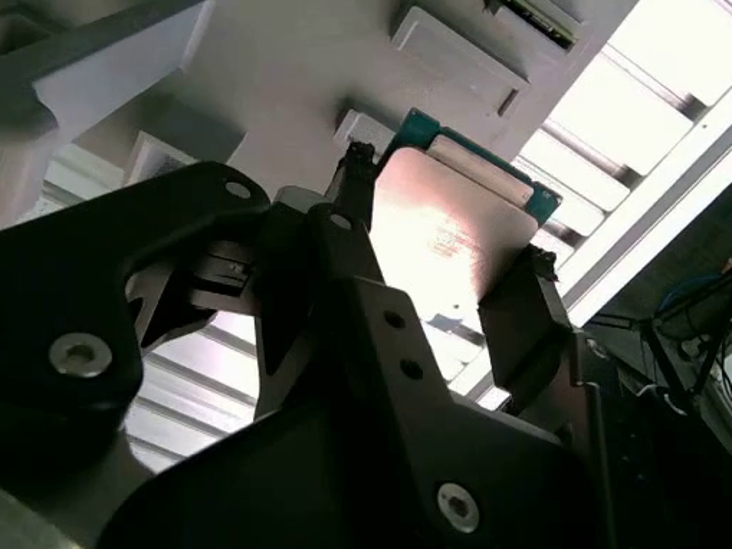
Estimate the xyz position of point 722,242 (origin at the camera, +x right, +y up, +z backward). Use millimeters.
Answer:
(789, 71, -1212)

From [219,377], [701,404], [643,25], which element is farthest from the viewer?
[701,404]

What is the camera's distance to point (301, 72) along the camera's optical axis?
242 millimetres

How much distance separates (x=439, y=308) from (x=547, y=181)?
0.462ft

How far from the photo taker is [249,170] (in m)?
0.269

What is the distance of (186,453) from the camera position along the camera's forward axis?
399 millimetres

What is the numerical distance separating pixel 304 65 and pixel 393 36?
0.129 feet

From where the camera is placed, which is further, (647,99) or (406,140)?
(647,99)

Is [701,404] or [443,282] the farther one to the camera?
[701,404]

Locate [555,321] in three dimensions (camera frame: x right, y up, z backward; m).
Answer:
(0.041, -0.010, -0.121)

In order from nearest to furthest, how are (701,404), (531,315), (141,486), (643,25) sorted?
(141,486) → (531,315) → (643,25) → (701,404)

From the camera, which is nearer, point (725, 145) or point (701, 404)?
point (725, 145)

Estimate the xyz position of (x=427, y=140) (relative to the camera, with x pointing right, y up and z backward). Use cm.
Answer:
(1.5, 3.1, -13.2)

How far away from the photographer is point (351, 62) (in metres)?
0.238

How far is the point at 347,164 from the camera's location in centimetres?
13.6

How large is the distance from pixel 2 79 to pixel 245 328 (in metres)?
0.222

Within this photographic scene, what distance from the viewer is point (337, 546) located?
62 millimetres

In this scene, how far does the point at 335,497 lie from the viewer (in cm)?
6.7

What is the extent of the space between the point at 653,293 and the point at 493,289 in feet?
4.327

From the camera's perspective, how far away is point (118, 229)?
0.283 ft

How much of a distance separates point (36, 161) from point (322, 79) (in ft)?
0.461

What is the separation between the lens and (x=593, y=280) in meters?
0.297

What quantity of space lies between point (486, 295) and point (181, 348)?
0.242 metres
